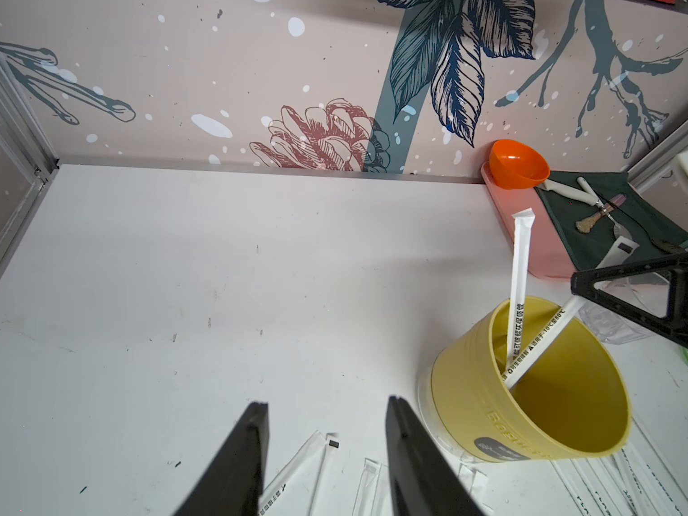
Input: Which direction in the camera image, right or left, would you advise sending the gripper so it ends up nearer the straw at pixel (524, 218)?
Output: right
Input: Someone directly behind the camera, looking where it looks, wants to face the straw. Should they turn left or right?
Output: right
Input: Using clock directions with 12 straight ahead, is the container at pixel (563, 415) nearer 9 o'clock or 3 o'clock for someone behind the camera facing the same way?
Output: 3 o'clock
